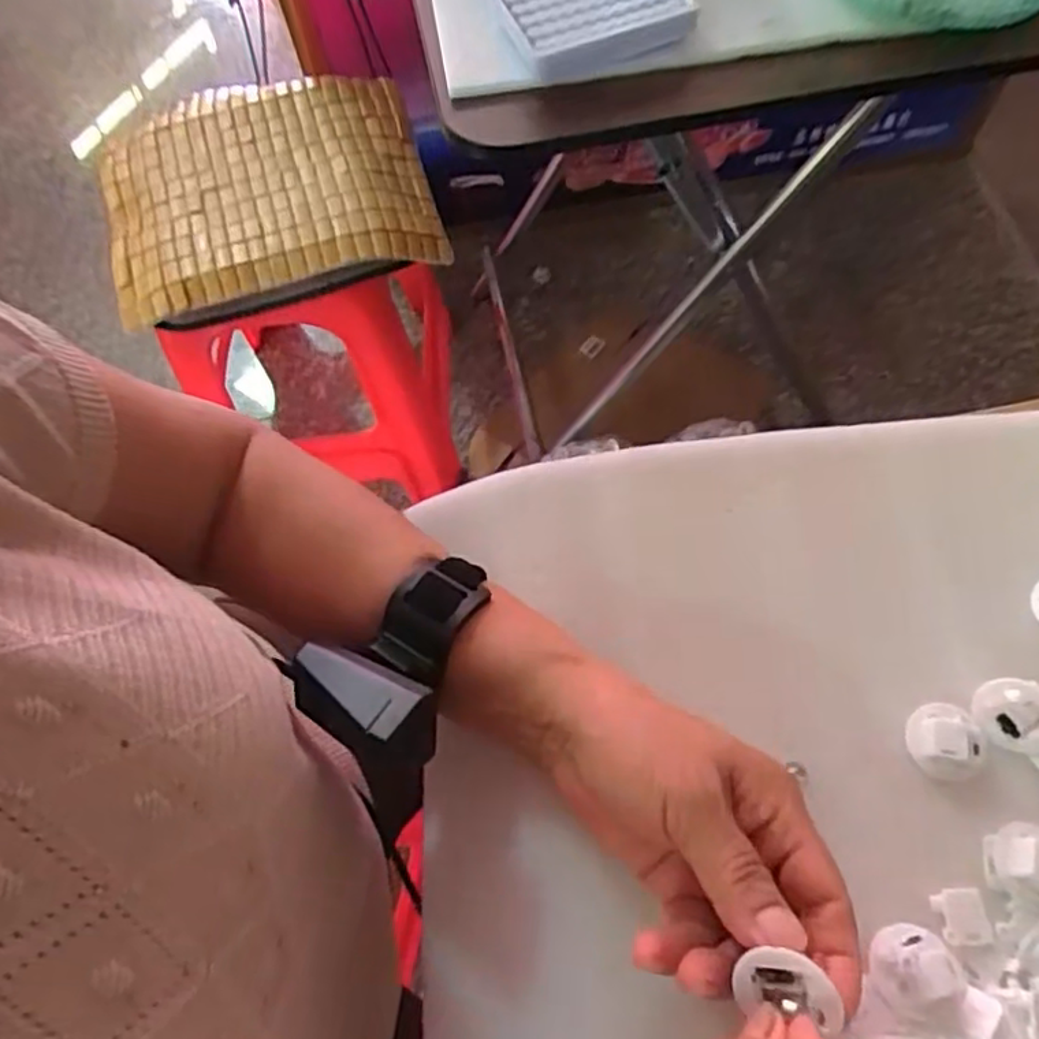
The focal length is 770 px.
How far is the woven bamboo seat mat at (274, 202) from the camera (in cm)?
90.0
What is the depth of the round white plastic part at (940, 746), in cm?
33.5
